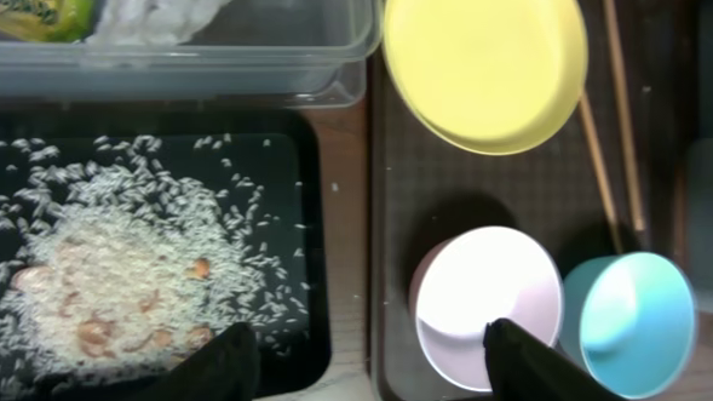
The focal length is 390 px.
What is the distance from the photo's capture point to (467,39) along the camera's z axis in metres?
0.33

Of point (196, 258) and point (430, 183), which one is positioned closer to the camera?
point (196, 258)

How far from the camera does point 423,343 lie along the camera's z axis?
0.932 feet

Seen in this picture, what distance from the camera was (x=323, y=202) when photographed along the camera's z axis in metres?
0.30

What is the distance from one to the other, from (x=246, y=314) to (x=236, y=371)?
206 millimetres

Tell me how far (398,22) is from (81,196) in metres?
0.26

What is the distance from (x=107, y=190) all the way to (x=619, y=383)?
0.42m

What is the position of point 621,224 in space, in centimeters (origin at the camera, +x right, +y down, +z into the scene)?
(25.3, 2.3, 36.5)

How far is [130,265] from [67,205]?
2.19 inches

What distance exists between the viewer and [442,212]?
32.4 centimetres

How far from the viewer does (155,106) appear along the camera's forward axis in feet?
0.89

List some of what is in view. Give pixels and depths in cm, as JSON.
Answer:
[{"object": "yellow-green wrapper", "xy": [27, 7], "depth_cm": 24.3}]

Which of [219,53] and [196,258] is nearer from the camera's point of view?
[219,53]

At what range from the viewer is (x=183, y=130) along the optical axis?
0.28 metres

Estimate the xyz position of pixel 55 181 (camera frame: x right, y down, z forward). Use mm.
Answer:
(-197, -13, 260)

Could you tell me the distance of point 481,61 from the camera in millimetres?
332

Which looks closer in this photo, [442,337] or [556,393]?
[556,393]

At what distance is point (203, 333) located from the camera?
27.8 centimetres
